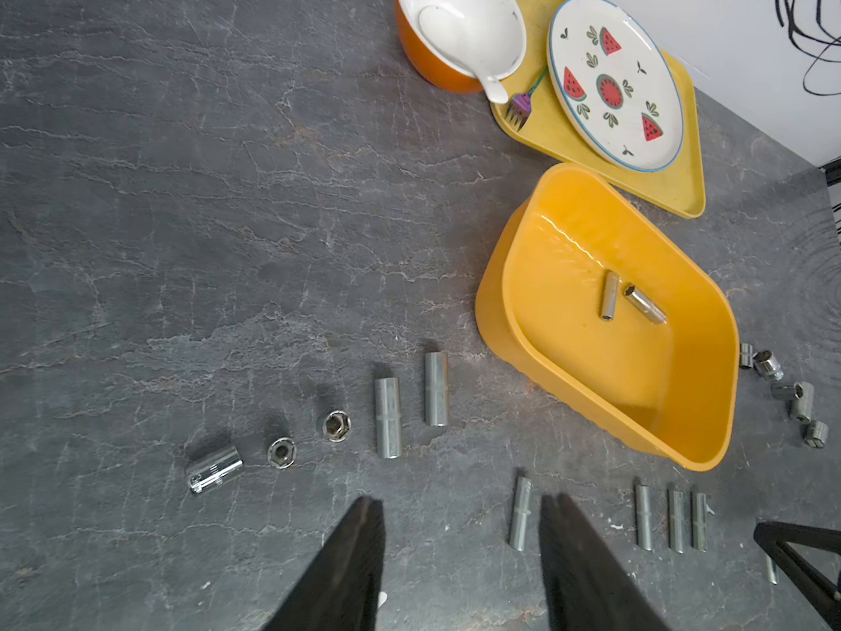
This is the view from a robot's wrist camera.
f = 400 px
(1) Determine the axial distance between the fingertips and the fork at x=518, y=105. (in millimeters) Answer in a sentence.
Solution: Projected onto the approach axis, the distance from the fingertips to the fork at x=518, y=105 comes to 364 millimeters.
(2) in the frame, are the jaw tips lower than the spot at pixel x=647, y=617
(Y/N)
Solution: N.
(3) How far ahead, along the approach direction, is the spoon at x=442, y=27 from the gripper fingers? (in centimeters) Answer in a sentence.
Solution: Moving straight along its axis, the tool tip reaches the level of the spoon at x=442, y=27 after 36 centimeters.
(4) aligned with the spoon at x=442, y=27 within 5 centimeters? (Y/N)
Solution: N
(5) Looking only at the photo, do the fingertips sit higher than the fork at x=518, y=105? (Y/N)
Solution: N.
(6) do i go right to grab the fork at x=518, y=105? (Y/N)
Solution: Y
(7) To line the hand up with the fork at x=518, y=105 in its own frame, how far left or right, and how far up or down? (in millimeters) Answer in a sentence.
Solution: Move the gripper 57 millimeters to the right and 56 millimeters up.
